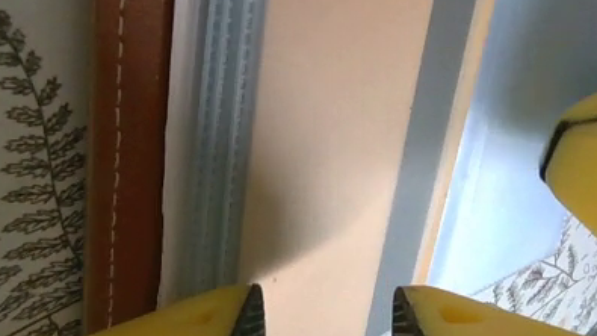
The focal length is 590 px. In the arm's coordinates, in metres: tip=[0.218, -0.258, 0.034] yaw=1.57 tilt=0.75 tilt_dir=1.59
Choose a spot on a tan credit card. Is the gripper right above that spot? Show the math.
Tan credit card: pixel (336, 126)
Where the gripper would land: (282, 275)
Gap right in the image ~ 0.012 m
Gap up in the image ~ 0.026 m
Image right, in the arm's axes = (cos(yaw), sin(yaw)) = (cos(1.57), sin(1.57)) = (0.001, 1.000)
Image up, in the arm's axes = (-sin(yaw), cos(yaw)) = (-1.000, 0.001)
Move = gap right * image right + gap up * image up = 0.012 * (0.001, 1.000) + 0.026 * (-1.000, 0.001) = (-0.026, 0.012) m
Target = tip + move = (0.218, -0.258) + (-0.026, 0.012) = (0.192, -0.246) m
Distance to move = sqrt((-0.026)**2 + 0.012**2) = 0.029 m
Lined up (within 0.02 m)? 0.029 >= 0.02, so no
